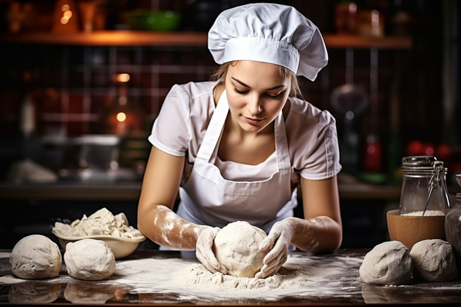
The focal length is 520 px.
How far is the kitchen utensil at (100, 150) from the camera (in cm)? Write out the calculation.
Edge pixels: (74, 142), (120, 142)
Real span: about 30.1 cm
Span in pixels = 120 - 74 = 46 px
Distance = focal length * real span / span in pixels = 520 * 30.1 / 46 = 340.3 cm
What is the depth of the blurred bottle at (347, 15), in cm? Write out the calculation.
Edge pixels: (346, 1), (346, 32)
Real span: about 20.9 cm
Span in pixels = 32 - 1 = 31 px
Distance = focal length * real span / span in pixels = 520 * 20.9 / 31 = 350.6 cm
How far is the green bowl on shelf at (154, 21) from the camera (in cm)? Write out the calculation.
Edge pixels: (122, 17), (180, 20)
Real span: about 37.4 cm
Span in pixels = sqrt((180 - 122)^2 + (20 - 17)^2) = 58 px
Distance = focal length * real span / span in pixels = 520 * 37.4 / 58 = 335.3 cm
